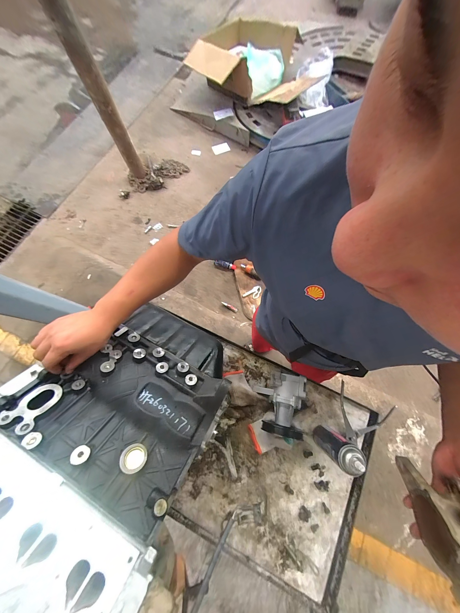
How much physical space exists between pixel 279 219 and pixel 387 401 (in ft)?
5.63

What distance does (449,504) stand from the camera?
26.1 cm

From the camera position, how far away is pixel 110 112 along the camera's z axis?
150.6cm

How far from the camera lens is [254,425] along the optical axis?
0.55 m

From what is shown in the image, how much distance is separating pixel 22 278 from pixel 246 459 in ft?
7.32

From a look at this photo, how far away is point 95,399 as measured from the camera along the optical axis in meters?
0.39

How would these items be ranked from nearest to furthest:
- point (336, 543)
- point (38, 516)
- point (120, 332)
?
1. point (38, 516)
2. point (120, 332)
3. point (336, 543)

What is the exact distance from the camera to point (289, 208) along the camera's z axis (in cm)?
21.7

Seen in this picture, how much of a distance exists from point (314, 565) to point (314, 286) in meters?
0.69

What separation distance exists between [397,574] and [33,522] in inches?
74.65

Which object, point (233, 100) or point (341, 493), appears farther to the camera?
point (233, 100)

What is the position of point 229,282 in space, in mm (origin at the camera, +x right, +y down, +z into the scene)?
(-5, -191, 1589)

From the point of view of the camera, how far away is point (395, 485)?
46.05 inches

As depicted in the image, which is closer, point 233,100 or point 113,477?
point 113,477

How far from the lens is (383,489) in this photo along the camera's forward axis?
3.834 feet

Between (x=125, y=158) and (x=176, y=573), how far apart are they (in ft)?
8.19

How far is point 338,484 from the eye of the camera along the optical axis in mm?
526

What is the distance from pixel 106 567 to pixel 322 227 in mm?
478

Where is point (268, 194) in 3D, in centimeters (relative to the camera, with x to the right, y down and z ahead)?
(4.3, -12.5, 22.0)

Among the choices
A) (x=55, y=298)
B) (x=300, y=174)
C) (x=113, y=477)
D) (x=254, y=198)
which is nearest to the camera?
(x=300, y=174)

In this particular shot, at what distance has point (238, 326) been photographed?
4.974ft

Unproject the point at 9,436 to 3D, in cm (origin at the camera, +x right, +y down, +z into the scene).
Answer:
(-34.2, 20.2, 30.6)

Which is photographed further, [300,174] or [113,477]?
[113,477]
